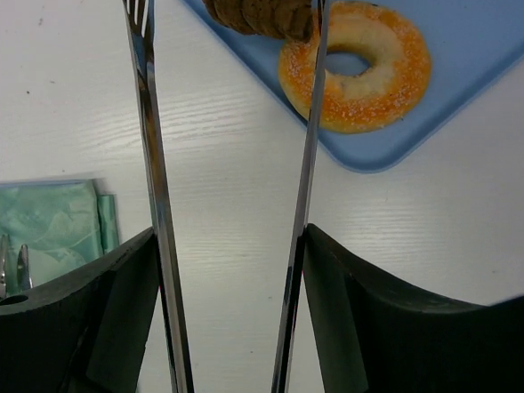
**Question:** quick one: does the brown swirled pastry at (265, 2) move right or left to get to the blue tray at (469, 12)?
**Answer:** right

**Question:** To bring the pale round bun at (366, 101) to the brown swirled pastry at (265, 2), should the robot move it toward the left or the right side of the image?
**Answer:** left

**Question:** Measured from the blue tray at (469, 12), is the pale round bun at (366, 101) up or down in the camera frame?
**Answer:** down

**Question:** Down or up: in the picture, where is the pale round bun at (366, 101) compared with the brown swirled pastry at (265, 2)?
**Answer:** down

